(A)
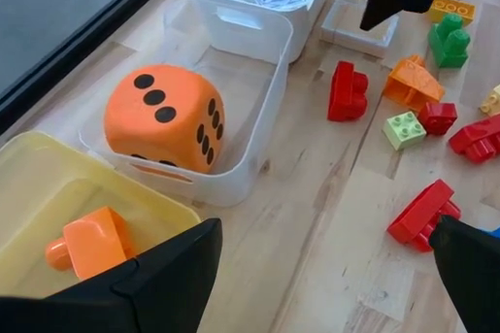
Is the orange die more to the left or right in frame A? left
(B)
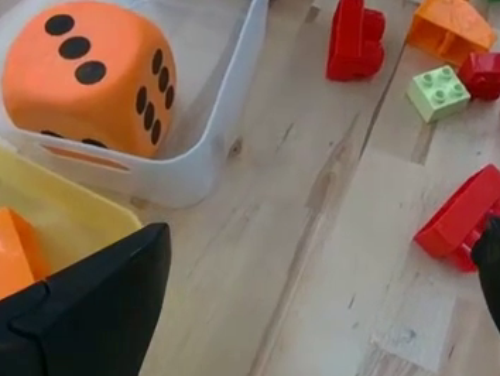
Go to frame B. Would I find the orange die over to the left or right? left
